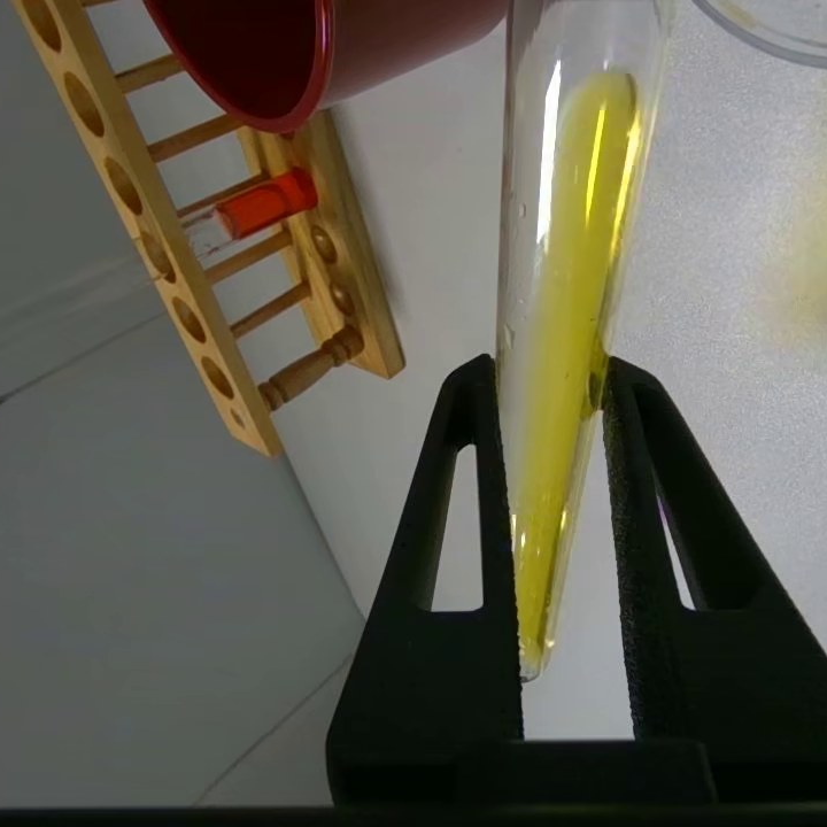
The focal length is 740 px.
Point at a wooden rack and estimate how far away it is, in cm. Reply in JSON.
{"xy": [322, 239], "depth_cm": 35.5}
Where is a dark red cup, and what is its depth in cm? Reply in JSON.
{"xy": [281, 55], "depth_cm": 18.8}
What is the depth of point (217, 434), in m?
0.589
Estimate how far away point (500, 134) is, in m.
0.252
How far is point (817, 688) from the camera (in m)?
0.071
